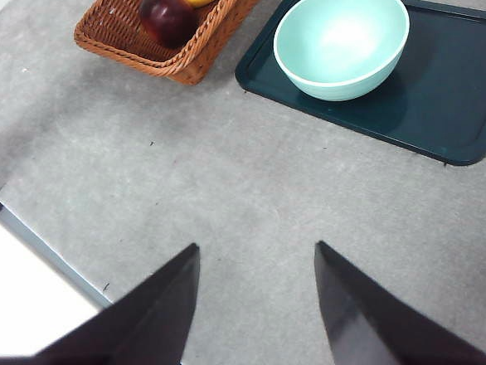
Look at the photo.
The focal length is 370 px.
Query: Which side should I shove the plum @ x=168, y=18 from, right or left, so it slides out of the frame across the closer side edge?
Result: right
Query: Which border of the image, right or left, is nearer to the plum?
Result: left
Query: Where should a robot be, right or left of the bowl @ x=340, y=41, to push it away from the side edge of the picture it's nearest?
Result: right
